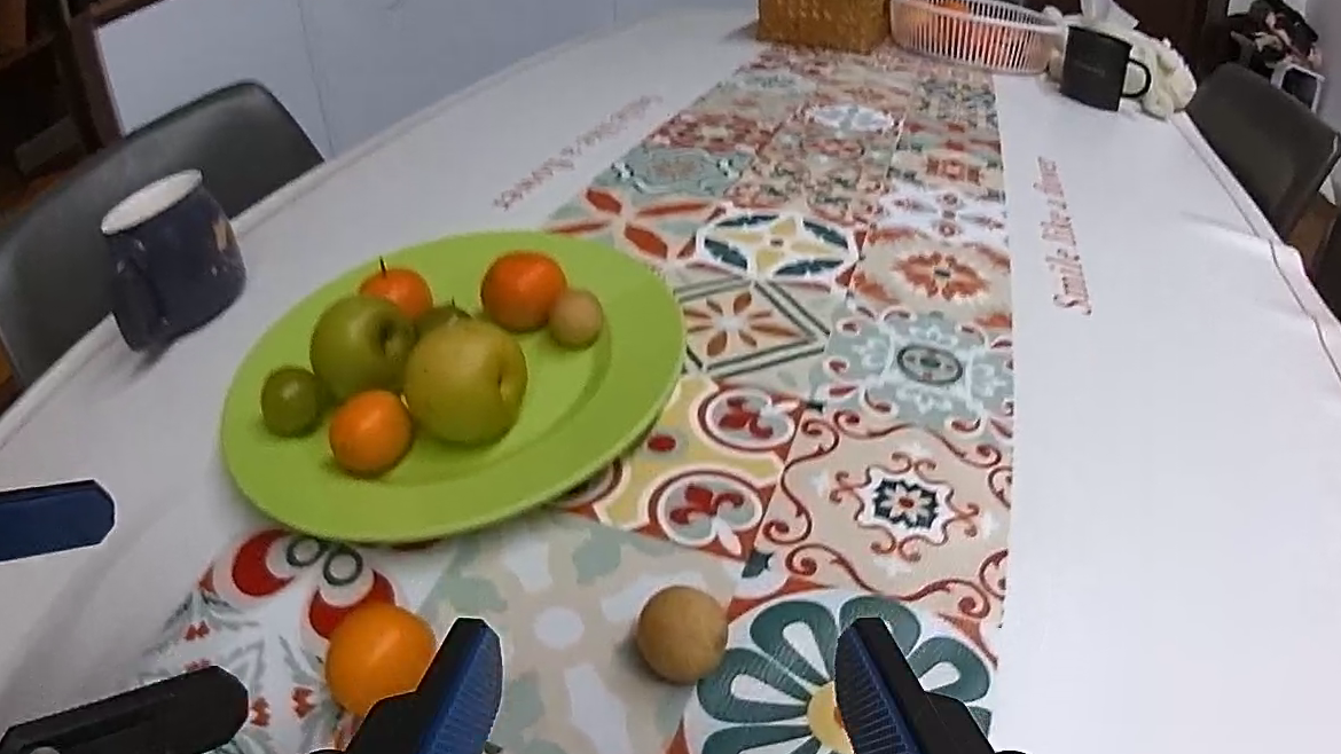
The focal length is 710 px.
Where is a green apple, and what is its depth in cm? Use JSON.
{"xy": [463, 374], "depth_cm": 25.5}
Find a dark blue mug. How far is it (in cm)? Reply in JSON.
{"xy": [177, 265], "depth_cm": 34.5}
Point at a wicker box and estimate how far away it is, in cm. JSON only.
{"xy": [807, 7], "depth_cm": 78.0}
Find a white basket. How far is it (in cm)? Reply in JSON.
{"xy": [934, 22], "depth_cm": 75.3}
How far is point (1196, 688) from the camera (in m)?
0.187
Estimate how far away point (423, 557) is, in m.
0.247
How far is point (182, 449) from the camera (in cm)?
29.5
